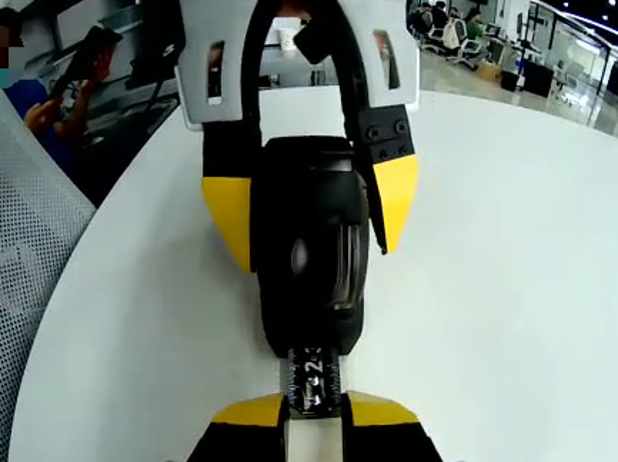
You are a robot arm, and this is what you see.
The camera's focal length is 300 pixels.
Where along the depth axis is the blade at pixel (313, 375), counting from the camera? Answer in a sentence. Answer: It's about 4.6 inches away.
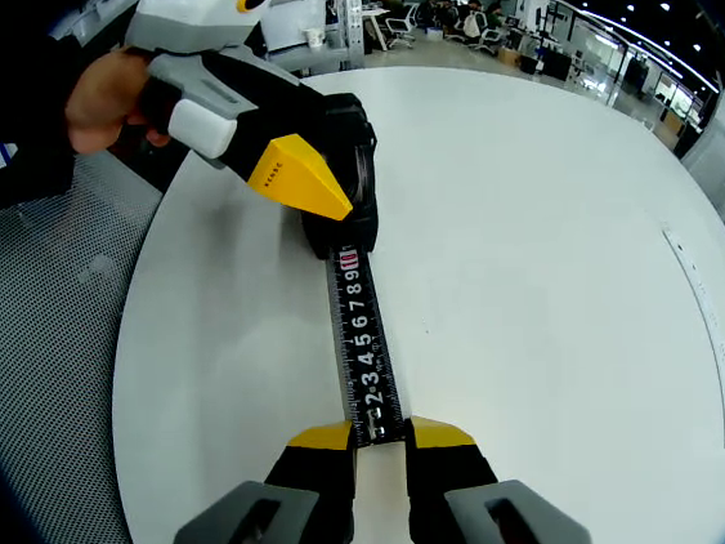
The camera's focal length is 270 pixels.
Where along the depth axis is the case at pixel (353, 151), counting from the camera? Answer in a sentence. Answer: It's about 5.3 inches away.
